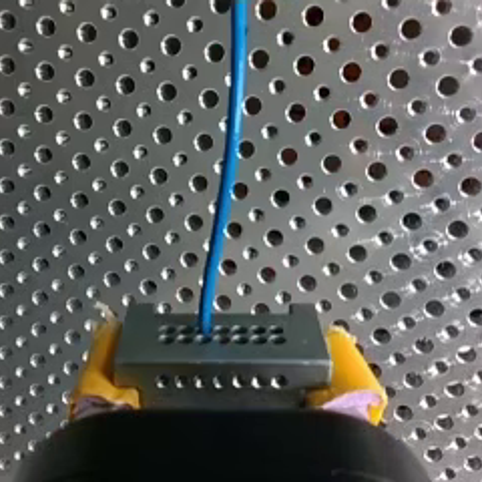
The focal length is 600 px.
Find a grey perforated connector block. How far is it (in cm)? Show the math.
Location: (250, 366)
Endpoints: (117, 355), (328, 358)
Span in the image = sqrt((328 - 117)^2 + (358 - 355)^2) = 211 px
True span ≈ 4.0 cm
Depth = focal length * true span / span in the image = 600 * 4.0 / 211 = 11.4 cm
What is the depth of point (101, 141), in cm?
29.5
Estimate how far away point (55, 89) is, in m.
0.289
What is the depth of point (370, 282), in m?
0.291
